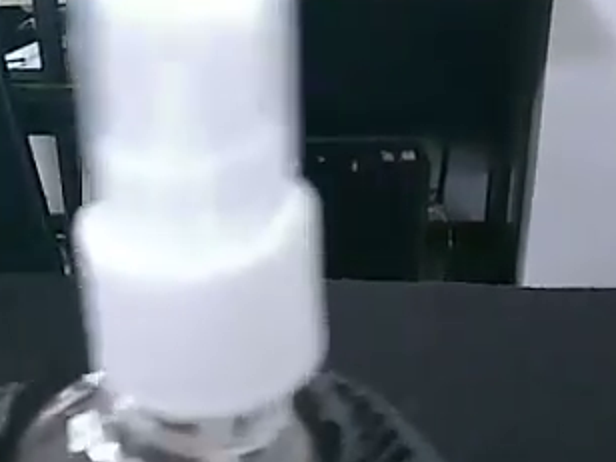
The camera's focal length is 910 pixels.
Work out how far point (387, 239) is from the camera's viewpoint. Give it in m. 1.62 m.
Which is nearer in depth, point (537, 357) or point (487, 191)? Point (537, 357).
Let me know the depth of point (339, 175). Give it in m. 1.59 m.
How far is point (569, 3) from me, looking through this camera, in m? 1.57 m.
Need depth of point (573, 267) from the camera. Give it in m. 1.72 m.
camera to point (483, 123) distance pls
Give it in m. 1.65 m.
